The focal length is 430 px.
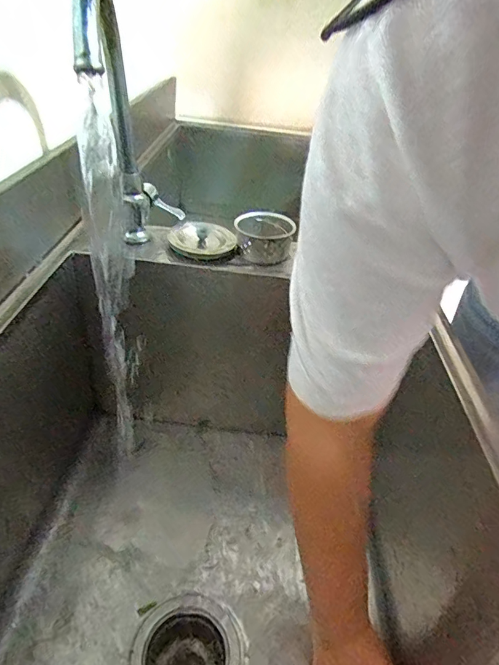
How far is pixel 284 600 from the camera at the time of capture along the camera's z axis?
482 mm

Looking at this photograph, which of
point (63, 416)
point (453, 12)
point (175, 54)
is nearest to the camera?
point (453, 12)

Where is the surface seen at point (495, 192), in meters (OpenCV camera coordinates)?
(0.114, -0.065, 0.199)

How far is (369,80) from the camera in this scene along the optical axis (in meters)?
0.196

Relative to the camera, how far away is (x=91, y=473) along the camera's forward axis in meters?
0.575

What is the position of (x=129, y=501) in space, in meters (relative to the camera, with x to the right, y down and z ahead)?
(-0.156, 0.219, 0.560)

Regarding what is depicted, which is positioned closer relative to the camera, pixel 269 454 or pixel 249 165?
pixel 269 454

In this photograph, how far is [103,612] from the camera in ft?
1.493

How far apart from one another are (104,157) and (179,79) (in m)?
0.835

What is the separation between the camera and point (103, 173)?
318 millimetres

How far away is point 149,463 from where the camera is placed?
1.993 ft

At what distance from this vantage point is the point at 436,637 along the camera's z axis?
0.389m

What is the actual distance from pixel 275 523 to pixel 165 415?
22.2 cm

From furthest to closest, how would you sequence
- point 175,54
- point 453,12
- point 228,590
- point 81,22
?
1. point 175,54
2. point 228,590
3. point 81,22
4. point 453,12

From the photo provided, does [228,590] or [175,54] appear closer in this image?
[228,590]

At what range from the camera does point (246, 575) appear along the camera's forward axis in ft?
1.639

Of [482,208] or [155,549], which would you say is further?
[155,549]

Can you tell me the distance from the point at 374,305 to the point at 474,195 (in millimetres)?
81

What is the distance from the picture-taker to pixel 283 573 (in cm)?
50.6

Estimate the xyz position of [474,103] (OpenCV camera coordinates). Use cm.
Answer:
(9.5, -9.7, 18.1)

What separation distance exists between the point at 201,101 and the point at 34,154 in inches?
30.23

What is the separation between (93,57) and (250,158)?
31.49 inches

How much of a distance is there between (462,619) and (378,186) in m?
0.392
